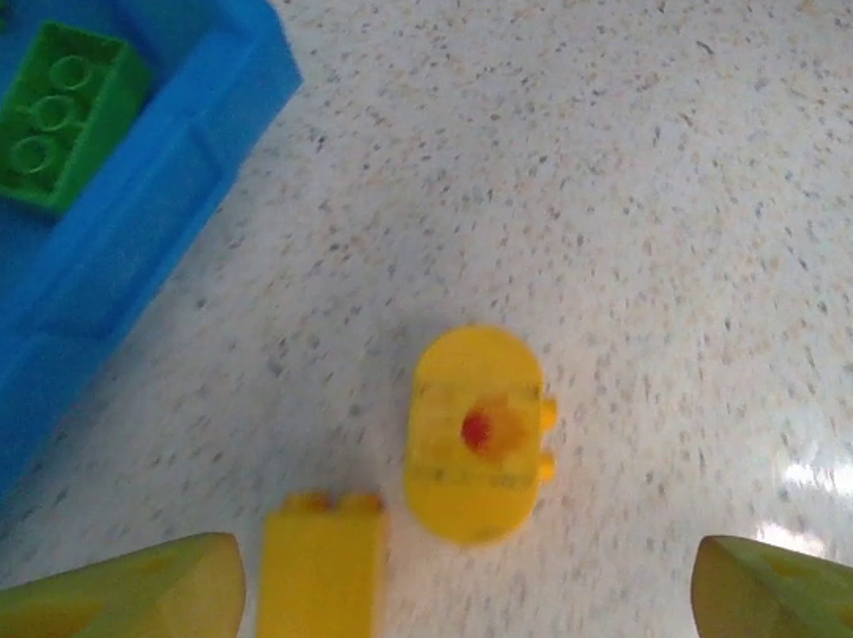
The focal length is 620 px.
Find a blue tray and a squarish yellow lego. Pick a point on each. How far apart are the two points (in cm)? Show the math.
Blue tray: pixel (142, 204), depth ≈ 17.0 cm
Squarish yellow lego: pixel (319, 574), depth ≈ 16.7 cm
Gap across the image ≈ 11.4 cm
Depth gap = 17.0 - 16.7 = 0.3 cm
Distance = √(gap across the image² + depth gap²) = √(11.4² + 0.3²) = 11.4 cm
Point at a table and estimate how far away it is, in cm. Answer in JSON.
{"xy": [710, 204], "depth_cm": 22.2}
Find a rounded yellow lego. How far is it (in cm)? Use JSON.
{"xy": [475, 432], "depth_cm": 17.4}
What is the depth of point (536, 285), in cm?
21.6
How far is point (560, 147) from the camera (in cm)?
22.7
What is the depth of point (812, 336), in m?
0.211
